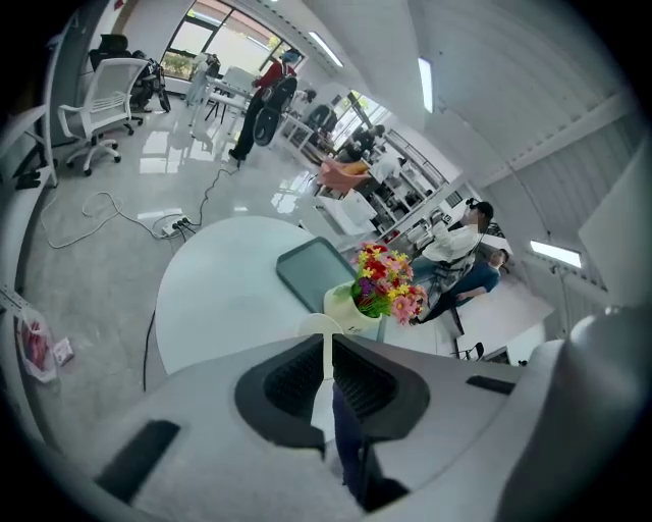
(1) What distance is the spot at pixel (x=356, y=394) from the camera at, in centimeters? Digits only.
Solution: 7.5
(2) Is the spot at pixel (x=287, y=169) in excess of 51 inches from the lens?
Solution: yep
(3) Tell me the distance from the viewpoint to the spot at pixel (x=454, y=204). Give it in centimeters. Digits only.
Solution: 315.0
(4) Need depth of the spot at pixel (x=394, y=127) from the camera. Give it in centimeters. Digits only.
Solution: 290.6
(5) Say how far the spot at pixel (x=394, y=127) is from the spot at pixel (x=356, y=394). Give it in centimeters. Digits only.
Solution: 467.2
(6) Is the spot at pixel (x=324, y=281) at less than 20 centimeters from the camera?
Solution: nope
